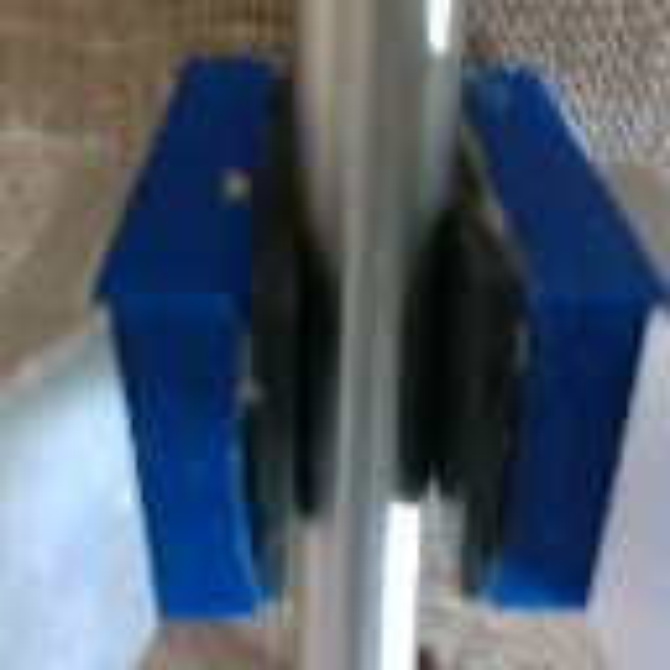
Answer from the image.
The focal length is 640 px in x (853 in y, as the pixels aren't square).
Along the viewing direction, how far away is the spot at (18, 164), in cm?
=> The distance between the lens and the spot at (18, 164) is 16.7 centimeters.
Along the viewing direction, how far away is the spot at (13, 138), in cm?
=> The distance between the lens and the spot at (13, 138) is 16.5 centimeters.
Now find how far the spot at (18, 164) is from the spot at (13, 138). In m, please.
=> distance from the spot at (13, 138) to the spot at (18, 164) is roughly 0.005 meters
